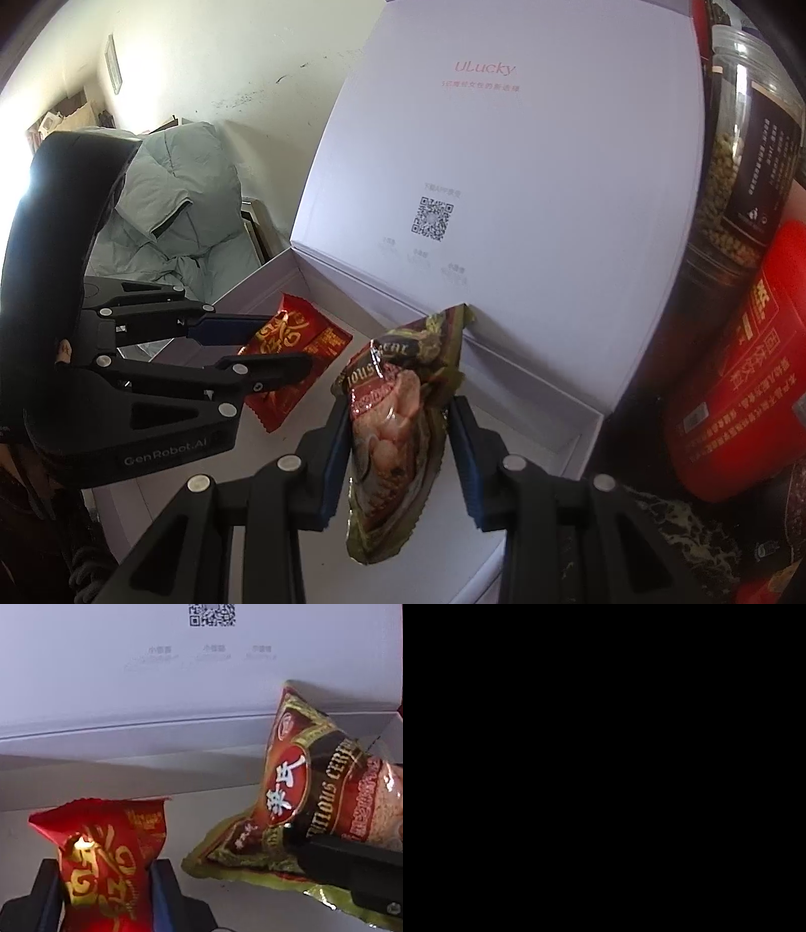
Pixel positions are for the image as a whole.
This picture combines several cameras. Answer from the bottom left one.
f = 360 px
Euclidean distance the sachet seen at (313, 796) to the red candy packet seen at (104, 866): 6.9 centimetres
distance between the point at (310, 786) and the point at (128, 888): 6.5 centimetres
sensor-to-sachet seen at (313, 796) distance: 11.3 centimetres
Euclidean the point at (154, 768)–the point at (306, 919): 10.4 centimetres
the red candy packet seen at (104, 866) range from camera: 10.3 centimetres
